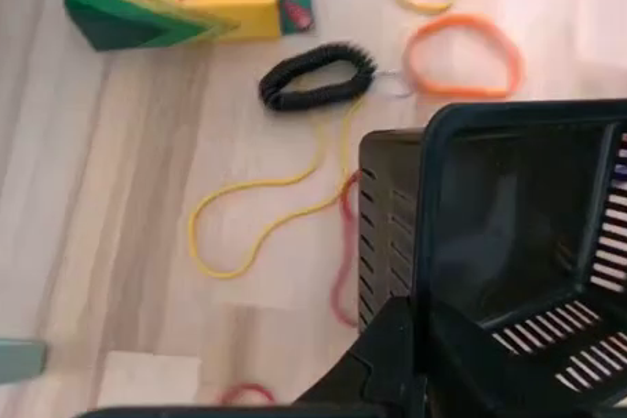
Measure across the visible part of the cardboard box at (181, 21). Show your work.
Actual size ≈ 11.6 cm
Endpoints: (73, 21), (313, 21)
Size in the image = 313 − 73 = 240 px
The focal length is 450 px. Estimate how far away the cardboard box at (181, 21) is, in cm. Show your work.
Distance = focal length × actual size / size in the image = 450 × 11.6 / 240 = 21.8 cm
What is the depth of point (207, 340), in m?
0.21
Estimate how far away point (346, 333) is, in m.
0.22
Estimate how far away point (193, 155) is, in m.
0.22
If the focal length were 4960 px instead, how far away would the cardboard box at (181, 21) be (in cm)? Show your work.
Distance = focal length × actual size / size in the image = 4960 × 11.6 / 240 = 239.7 cm
